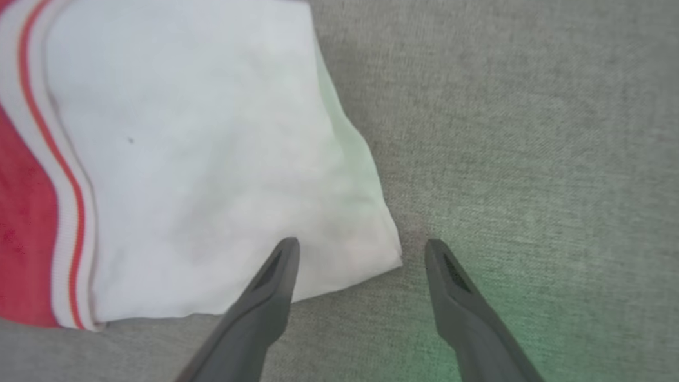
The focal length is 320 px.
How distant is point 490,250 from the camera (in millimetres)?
103

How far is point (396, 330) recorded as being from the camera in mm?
105

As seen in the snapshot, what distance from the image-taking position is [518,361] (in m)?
0.062

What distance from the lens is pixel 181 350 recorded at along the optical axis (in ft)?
0.386

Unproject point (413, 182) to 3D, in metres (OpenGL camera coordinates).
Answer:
(0.026, 0.003, -0.110)

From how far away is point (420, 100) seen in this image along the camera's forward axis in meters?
0.114

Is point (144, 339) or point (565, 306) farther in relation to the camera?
point (144, 339)

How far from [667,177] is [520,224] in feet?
0.172

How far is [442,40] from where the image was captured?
11.7cm

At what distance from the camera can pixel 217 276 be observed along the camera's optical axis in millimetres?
110

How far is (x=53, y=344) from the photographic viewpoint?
12.8 centimetres

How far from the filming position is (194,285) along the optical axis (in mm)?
112

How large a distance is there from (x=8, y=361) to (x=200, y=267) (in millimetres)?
105

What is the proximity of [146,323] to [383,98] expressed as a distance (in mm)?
122

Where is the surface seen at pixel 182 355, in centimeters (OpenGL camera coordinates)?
(-5.7, -6.0, -11.7)

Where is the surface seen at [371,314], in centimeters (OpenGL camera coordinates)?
(1.1, -4.2, -10.7)

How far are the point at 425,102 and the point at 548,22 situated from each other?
0.056m

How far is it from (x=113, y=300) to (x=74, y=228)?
30mm
